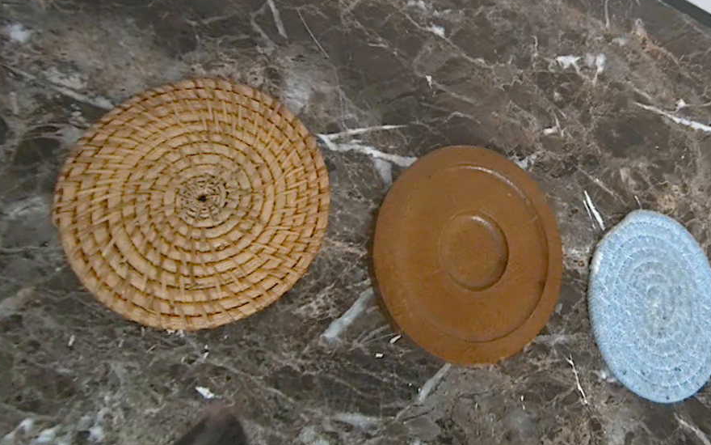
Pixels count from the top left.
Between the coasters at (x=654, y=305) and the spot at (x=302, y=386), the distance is 8.1 in.
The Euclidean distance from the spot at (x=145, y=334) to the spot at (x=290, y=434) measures 2.8 in.
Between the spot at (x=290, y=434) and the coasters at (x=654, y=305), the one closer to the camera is the spot at (x=290, y=434).
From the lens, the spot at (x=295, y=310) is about 11.0 in away.
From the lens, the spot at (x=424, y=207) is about 11.5 in away.
